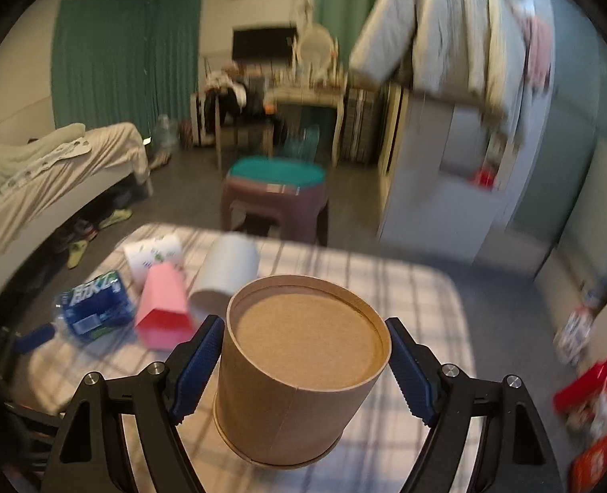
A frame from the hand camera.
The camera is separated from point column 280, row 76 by 81.0 inches.
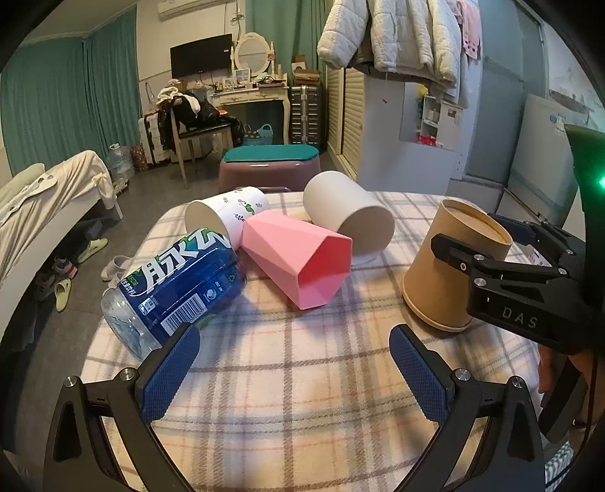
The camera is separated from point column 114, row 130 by 84.2 inches.
